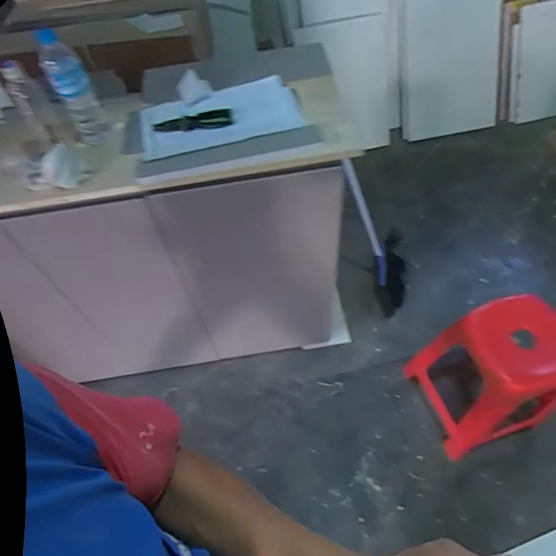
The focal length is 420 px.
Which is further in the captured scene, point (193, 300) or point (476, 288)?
point (476, 288)

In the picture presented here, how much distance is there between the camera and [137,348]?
1.231m

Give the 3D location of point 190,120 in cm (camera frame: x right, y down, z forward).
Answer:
(-18.0, -32.5, 86.7)

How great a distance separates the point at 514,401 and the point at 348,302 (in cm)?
67.5

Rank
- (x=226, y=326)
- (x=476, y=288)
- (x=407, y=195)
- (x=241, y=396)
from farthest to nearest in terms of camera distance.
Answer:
(x=407, y=195), (x=476, y=288), (x=241, y=396), (x=226, y=326)

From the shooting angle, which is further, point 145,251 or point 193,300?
point 193,300

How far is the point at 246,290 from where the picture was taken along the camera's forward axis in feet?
3.530

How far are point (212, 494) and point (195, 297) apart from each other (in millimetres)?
707

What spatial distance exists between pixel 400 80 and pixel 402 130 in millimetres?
221

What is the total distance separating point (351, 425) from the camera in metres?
1.387

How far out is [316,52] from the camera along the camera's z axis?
1.064 meters

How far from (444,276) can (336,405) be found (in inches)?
28.12

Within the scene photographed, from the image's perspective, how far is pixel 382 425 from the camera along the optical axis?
138.2 cm

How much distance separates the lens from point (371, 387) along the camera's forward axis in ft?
4.770

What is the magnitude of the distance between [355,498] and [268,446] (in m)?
0.307

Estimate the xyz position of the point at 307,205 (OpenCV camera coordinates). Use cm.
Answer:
(6.3, -15.3, 88.3)

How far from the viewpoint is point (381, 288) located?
1.599 meters

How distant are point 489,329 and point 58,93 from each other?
113.2 cm

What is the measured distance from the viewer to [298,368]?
1505 mm

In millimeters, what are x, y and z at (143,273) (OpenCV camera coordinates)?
(-316, -11, 981)

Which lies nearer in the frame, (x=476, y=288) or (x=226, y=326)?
(x=226, y=326)

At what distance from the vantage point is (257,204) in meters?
0.874

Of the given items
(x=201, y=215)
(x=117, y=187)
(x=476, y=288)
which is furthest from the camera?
(x=476, y=288)
